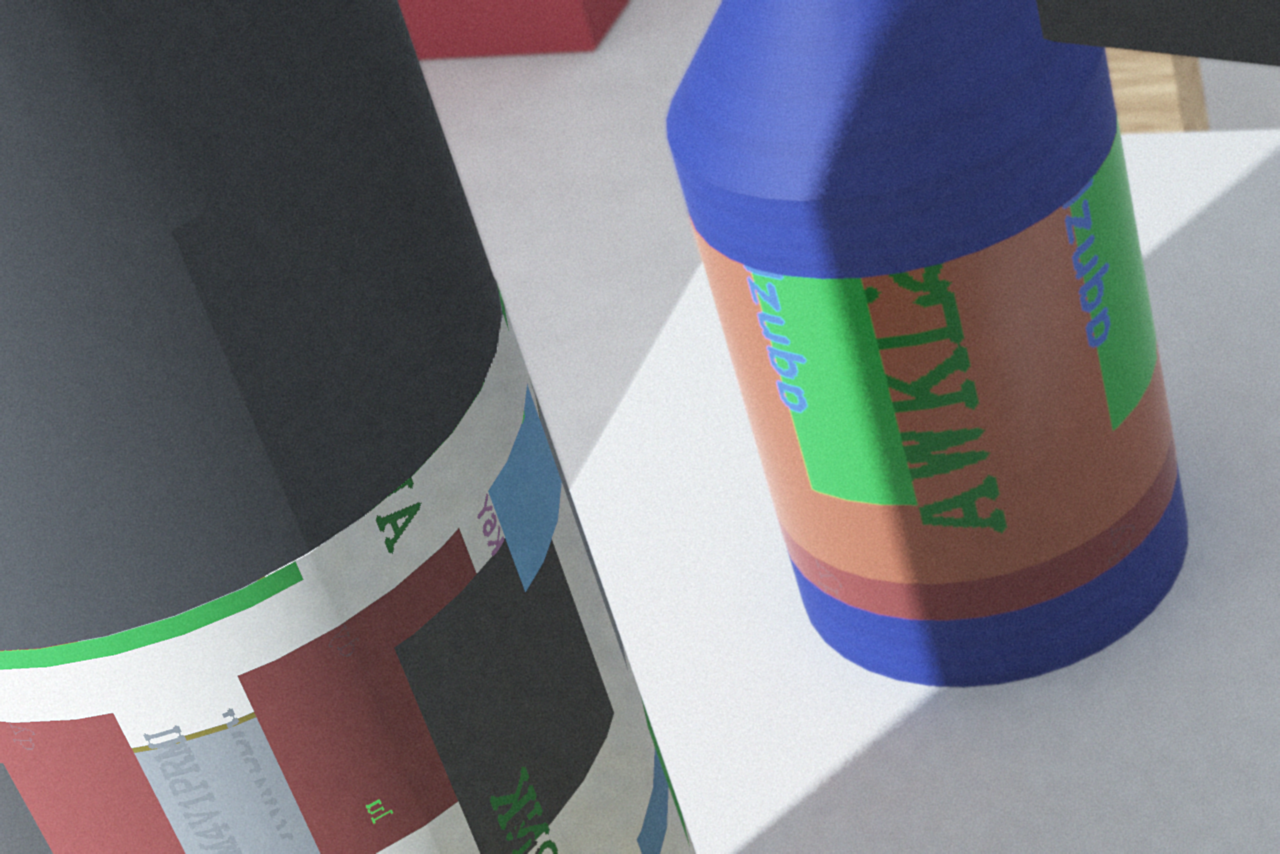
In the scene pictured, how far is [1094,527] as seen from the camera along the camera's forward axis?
407 mm

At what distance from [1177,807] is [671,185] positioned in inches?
62.69

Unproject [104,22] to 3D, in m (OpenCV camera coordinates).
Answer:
(-0.045, -0.034, 0.214)

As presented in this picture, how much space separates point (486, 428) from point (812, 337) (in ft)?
0.460

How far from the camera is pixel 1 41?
0.211 meters

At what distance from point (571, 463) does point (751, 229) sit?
52.13 inches

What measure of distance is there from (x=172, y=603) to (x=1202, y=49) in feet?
0.559

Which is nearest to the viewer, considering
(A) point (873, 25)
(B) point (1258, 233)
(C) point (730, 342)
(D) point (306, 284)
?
(D) point (306, 284)

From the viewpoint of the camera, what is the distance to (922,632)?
0.416 metres

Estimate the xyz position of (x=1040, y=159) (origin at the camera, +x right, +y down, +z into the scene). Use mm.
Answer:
(58, -39, 370)

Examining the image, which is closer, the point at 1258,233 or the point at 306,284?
the point at 306,284

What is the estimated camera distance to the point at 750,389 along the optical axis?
0.408 meters

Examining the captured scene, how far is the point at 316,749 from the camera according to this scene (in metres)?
0.246

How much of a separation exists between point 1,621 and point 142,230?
1.67 inches

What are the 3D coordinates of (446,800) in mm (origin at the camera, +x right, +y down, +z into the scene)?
(-19, 38, 257)

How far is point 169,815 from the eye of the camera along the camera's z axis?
24.8 cm

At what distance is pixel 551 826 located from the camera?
0.269 meters

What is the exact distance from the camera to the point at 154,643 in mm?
235

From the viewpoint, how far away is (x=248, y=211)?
220 mm

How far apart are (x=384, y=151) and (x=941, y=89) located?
0.149 metres

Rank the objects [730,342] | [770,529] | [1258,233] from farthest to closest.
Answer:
[1258,233]
[770,529]
[730,342]

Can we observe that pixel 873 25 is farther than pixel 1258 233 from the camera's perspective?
No

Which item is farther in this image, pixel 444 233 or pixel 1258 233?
pixel 1258 233
